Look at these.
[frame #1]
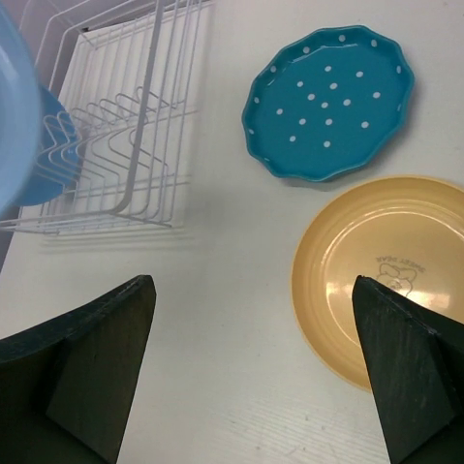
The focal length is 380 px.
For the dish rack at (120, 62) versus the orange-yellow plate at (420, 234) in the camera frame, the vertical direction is up.
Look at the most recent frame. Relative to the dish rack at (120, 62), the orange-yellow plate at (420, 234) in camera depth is closer.
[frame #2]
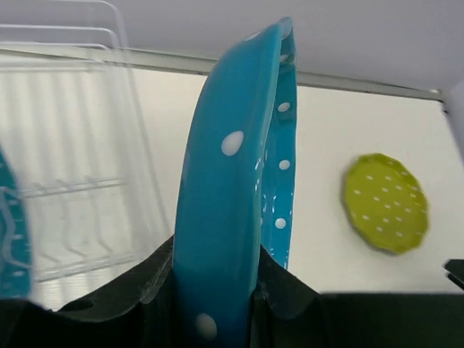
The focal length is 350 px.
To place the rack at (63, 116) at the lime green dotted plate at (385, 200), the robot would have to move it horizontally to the right in the image.
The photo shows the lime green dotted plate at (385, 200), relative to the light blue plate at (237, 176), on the right.
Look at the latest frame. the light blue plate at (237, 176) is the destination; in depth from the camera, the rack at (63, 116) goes closer
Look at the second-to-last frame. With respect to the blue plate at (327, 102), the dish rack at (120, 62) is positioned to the left in the frame.
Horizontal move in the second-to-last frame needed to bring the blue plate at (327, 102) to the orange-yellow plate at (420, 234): right.
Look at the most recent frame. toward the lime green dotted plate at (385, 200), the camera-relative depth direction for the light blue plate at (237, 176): farther
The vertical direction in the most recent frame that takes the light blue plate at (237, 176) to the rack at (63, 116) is up.
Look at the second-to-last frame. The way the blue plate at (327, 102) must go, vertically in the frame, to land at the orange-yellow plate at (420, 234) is down.
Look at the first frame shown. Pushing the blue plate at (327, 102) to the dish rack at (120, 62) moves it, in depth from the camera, farther
